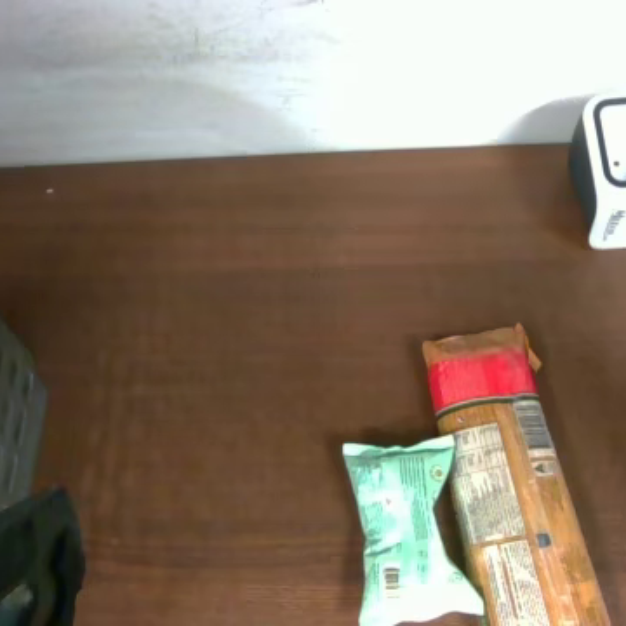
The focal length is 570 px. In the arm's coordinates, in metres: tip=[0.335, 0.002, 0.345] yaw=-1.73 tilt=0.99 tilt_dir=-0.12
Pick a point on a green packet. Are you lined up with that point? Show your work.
Green packet: at (418, 588)
Going straight down, the gripper lands at: (386, 613)
Gap right in the image ~ 0.022 m
Gap up in the image ~ 0.014 m
Image right, in the arm's axes = (cos(yaw), sin(yaw)) = (cos(-1.73), sin(-1.73)) = (-0.159, -0.987)
Image up, in the arm's axes = (-sin(yaw), cos(yaw)) = (0.987, -0.159)
Move = gap right * image right + gap up * image up = 0.022 * (-0.159, -0.987) + 0.014 * (0.987, -0.159) = (0.010, -0.024) m
Goal = tip + move = (0.335, 0.002) + (0.010, -0.024) = (0.345, -0.022) m
Distance to move = sqrt(0.010**2 + (-0.024)**2) = 0.026 m
Lined up (within 0.02 m)? 0.026 >= 0.02, so no
